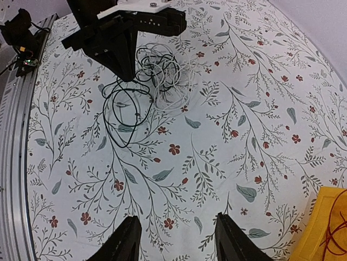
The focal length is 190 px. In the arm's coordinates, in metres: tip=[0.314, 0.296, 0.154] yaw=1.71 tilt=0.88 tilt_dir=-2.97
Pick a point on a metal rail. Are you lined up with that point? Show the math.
Metal rail: at (16, 136)
Where the gripper would land if lowered straight down: (181, 217)
Error right in the image ≈ -0.341 m
Error up in the image ≈ 0.127 m
Image right, in the arm's axes = (cos(yaw), sin(yaw)) = (cos(1.71), sin(1.71)) = (-0.139, 0.990)
Image up, in the arm's axes = (-sin(yaw), cos(yaw)) = (-0.990, -0.139)
Move = error right × image right + error up × image up = -0.341 × (-0.139, 0.990) + 0.127 × (-0.990, -0.139) = (-0.078, -0.355) m
New position = tip + move = (0.314, 0.296) + (-0.078, -0.355) = (0.236, -0.059) m
Distance to move = √((-0.078)² + (-0.355)²) = 0.363 m
Lined up (within 0.02 m)? 0.363 ≥ 0.02, so no
